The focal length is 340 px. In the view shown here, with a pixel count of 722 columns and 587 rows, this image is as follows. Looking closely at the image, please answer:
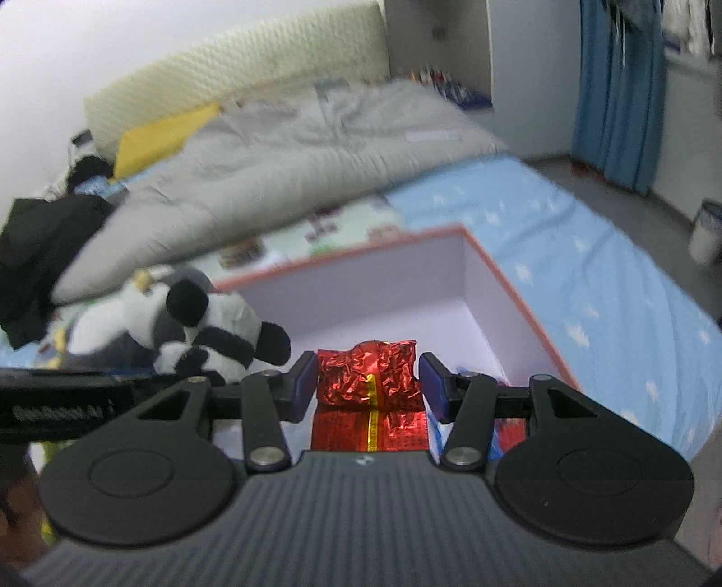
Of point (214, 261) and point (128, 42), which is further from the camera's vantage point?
point (128, 42)

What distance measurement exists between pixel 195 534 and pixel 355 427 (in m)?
0.095

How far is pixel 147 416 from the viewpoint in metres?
0.064

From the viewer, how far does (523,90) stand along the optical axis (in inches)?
60.22

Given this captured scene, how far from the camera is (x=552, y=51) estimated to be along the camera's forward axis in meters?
1.385

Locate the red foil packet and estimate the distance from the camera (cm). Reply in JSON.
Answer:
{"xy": [370, 398], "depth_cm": 13.2}

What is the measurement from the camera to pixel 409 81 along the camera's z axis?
1.211m

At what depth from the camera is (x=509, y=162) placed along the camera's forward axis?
2.513 feet

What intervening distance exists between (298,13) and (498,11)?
1059 millimetres

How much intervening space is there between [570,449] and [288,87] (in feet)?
6.393

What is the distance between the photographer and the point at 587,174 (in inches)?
70.92

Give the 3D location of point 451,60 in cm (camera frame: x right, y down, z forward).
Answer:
(52.2, -134.3, 169.0)

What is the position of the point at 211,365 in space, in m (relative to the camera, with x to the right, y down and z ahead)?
(-0.085, 0.047, 0.165)

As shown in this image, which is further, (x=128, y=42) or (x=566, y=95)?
(x=566, y=95)

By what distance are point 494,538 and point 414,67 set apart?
2147 mm

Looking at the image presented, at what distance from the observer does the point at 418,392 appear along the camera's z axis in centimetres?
13.3

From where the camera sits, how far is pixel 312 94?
1462mm

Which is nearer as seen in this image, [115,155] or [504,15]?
[504,15]
